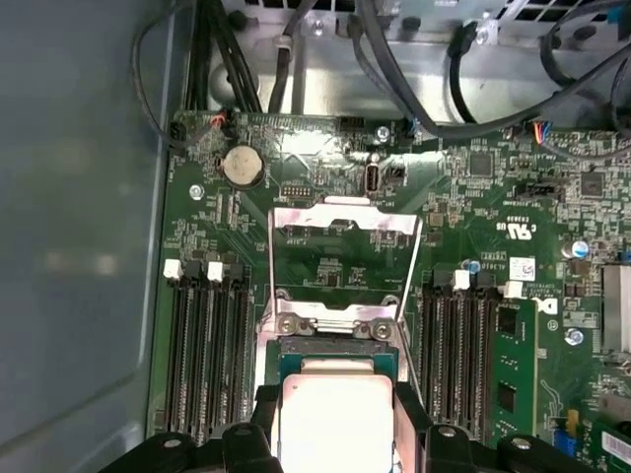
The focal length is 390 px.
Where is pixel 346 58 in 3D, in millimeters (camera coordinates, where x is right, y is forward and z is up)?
(19, 222, 104)

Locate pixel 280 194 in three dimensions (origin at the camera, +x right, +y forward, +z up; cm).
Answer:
(-1.7, 20.2, 2.4)

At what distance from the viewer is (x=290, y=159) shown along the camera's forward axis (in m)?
0.20

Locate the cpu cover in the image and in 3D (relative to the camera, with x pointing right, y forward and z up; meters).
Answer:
(339, 259), at (0.013, 0.199, -0.010)

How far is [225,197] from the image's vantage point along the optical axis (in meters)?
0.20

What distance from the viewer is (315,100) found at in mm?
221

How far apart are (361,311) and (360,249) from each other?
0.03 meters

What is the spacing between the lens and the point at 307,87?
0.22 m

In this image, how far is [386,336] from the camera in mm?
189

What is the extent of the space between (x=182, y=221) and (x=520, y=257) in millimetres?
173

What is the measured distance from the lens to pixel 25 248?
0.357ft

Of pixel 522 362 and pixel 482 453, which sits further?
pixel 522 362

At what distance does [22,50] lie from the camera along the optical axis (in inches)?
3.98

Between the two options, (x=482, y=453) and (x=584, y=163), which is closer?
(x=482, y=453)

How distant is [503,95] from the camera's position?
21.9 centimetres

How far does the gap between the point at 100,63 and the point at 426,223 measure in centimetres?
15.7

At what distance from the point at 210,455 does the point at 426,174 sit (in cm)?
16.0

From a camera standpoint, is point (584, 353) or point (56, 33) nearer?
point (56, 33)
